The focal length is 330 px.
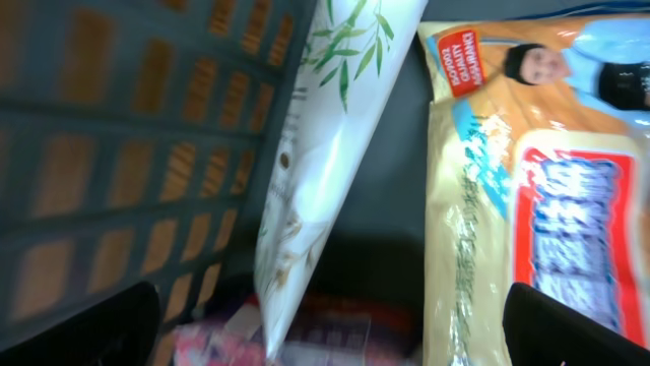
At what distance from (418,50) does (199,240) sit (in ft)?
0.500

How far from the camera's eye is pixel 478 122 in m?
0.140

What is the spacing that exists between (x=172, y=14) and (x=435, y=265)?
0.140m

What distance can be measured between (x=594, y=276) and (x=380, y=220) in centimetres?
9.7

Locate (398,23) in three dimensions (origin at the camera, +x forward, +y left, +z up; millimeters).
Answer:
(134, -29, 65)

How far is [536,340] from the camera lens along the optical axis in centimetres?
7.6

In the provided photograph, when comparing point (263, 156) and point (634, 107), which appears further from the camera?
point (263, 156)

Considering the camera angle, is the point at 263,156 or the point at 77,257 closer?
the point at 77,257

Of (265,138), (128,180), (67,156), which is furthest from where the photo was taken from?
(265,138)

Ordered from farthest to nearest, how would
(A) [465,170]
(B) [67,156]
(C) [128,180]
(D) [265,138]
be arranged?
1. (D) [265,138]
2. (A) [465,170]
3. (C) [128,180]
4. (B) [67,156]

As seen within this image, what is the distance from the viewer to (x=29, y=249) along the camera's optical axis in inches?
3.92

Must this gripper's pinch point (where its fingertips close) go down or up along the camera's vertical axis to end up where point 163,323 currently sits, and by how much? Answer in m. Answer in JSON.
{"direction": "down", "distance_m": 0.040}

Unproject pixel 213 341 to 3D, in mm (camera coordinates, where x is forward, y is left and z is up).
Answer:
(163, 56, -78)

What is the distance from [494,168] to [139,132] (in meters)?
0.140

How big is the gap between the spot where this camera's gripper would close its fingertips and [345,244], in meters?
0.102

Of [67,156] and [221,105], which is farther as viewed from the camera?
[221,105]

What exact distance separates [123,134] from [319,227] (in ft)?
0.266

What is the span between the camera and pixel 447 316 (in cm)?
13.5

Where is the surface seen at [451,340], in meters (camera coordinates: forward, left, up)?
(0.132, -0.051, -0.063)

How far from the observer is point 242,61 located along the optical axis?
0.152 metres

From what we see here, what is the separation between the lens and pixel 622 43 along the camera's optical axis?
13.0cm

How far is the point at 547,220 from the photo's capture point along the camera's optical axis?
0.133 m

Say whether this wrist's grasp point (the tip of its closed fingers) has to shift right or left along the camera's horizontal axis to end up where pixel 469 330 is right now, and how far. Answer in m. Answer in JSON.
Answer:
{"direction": "right", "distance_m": 0.058}

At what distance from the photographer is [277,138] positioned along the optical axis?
193 millimetres

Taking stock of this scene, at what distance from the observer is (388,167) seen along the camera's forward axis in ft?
0.606

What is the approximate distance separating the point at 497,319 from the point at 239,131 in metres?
0.144

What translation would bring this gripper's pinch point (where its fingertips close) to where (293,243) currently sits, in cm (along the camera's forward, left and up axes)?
(4.7, 1.3, 0.8)
